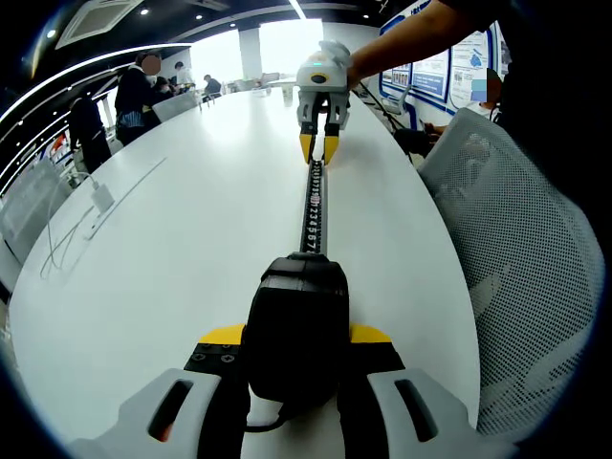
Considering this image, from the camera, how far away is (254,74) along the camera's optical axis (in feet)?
13.437

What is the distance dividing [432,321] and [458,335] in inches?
1.40

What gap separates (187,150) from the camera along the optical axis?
452 millimetres

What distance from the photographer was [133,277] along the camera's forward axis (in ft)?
0.593

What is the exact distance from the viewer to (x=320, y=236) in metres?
0.214

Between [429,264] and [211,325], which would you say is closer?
[211,325]

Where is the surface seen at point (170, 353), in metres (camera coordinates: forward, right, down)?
(0.128, -0.117, 0.108)

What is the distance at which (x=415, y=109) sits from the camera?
7.374 feet

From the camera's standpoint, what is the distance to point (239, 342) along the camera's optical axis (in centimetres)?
8.6

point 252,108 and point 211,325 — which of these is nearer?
point 211,325

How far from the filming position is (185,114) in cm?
102.3

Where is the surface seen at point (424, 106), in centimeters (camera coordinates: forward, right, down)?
(199.6, 168.3, -173.4)

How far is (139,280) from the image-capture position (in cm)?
17.9

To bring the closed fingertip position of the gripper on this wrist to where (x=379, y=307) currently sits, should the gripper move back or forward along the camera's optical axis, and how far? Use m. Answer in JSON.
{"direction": "forward", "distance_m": 0.046}

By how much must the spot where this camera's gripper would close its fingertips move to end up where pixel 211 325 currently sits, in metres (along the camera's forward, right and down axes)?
(0.036, -0.082, 0.023)

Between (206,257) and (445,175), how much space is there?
370 millimetres

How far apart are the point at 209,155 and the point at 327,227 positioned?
340 mm

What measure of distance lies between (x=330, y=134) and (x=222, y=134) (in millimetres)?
383

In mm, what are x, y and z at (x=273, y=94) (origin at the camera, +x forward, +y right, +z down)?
(1162, -193, -966)

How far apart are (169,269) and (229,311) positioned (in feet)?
0.312

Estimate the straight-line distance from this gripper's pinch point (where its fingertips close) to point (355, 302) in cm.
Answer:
6.7

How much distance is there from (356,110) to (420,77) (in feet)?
8.377

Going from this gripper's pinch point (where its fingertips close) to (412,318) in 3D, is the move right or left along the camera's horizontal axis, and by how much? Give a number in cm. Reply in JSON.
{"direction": "right", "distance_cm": 9.6}

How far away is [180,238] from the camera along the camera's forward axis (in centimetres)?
22.5

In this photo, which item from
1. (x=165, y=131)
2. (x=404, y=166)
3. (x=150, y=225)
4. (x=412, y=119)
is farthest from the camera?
(x=412, y=119)

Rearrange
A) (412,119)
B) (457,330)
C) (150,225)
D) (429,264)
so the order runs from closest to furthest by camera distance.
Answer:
(457,330) < (429,264) < (150,225) < (412,119)

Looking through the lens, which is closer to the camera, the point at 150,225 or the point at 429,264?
the point at 429,264
